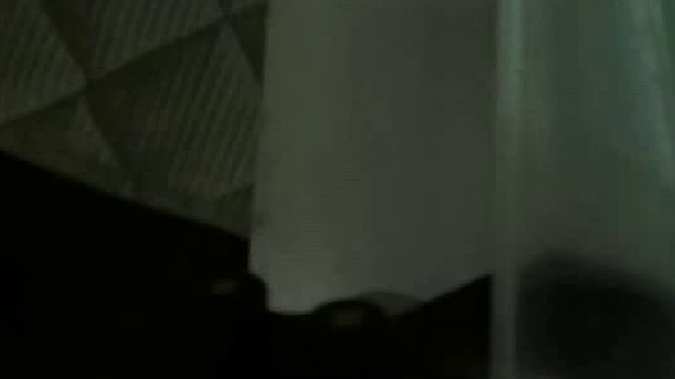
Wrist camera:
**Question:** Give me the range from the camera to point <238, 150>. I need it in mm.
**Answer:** Depth: 321mm.

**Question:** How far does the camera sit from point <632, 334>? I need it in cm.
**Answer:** 12.1cm, roughly.

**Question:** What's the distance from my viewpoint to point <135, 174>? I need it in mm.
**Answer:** Roughly 326mm.

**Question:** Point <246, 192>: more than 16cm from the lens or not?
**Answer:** Yes

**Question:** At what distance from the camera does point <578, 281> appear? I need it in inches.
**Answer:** Somewhere near 5.2in.

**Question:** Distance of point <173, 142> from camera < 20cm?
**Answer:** No

